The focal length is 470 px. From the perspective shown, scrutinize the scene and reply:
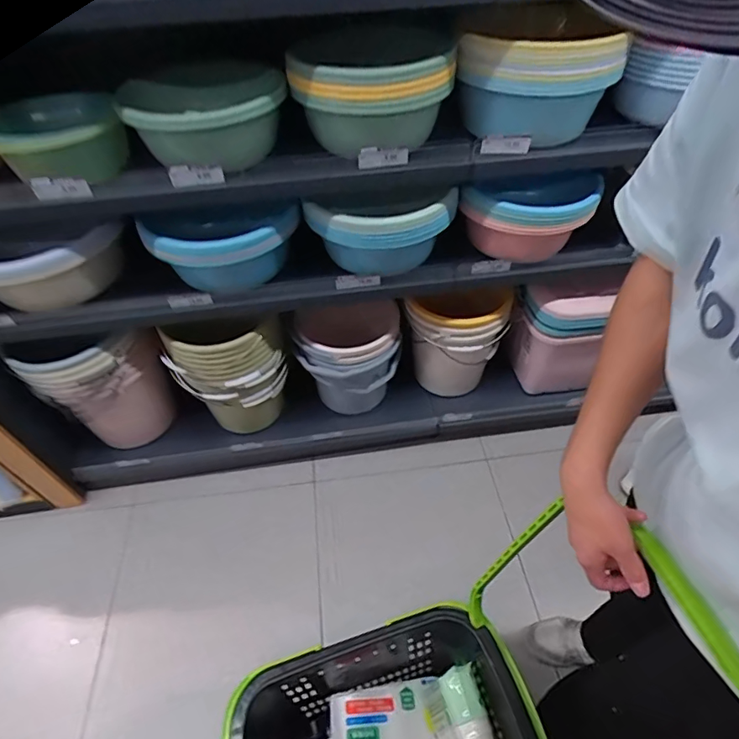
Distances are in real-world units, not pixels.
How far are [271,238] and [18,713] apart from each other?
150.0 cm

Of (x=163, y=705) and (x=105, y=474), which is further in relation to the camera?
(x=105, y=474)

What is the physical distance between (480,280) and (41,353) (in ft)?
3.850

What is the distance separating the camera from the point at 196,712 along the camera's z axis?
1275 millimetres

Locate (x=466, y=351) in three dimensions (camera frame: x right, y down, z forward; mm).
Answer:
(306, -57, 1491)

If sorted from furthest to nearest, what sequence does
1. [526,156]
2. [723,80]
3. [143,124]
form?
[526,156] → [143,124] → [723,80]

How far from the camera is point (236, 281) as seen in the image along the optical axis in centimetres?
115.4

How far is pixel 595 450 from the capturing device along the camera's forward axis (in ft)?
1.660

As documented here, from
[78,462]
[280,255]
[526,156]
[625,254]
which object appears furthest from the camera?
[78,462]

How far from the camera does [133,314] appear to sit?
3.909 ft

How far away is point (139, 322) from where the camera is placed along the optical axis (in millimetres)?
1205

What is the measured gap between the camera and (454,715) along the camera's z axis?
0.892 m

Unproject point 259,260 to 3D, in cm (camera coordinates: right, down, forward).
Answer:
(-26.1, -25.7, 111.6)

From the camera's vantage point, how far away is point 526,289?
1.351m

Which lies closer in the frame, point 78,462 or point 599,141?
point 599,141

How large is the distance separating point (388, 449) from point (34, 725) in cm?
128.4

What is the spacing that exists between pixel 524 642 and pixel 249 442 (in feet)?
3.374

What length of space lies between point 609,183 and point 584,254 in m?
0.179

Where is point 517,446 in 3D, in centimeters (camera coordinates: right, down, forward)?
(53.0, 27.5, 169.3)

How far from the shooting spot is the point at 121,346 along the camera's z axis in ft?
4.352

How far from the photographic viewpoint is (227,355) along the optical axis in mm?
1311

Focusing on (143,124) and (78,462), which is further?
(78,462)

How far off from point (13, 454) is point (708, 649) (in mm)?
1718
